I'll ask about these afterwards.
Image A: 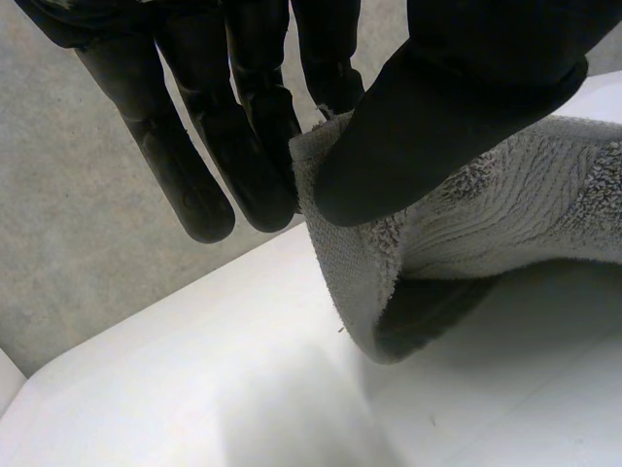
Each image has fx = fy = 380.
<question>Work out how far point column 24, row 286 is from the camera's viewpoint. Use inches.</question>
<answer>23.1 in</answer>
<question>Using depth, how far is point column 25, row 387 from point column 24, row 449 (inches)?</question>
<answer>6.4 in</answer>
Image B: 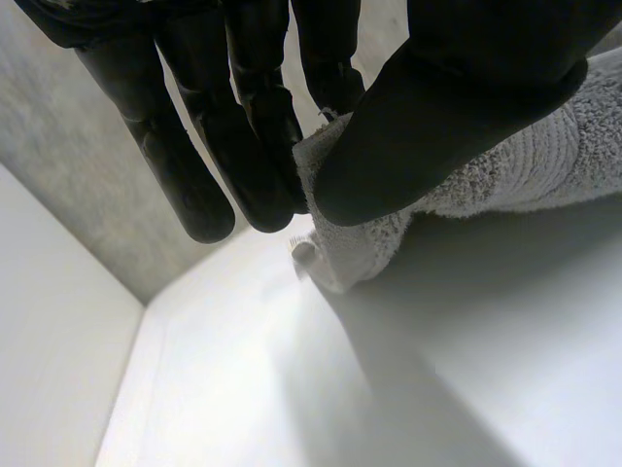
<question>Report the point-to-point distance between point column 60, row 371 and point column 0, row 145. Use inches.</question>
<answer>15.0 in</answer>
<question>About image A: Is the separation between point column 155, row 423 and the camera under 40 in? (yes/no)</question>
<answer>yes</answer>
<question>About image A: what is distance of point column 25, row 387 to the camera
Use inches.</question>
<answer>22.0 in</answer>
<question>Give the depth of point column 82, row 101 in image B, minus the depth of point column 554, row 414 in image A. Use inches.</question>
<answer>14.0 in</answer>
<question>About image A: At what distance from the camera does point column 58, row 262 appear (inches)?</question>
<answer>23.5 in</answer>
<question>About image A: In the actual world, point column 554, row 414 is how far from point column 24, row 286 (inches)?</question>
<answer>27.3 in</answer>
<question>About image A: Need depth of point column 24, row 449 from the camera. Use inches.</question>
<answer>17.0 in</answer>
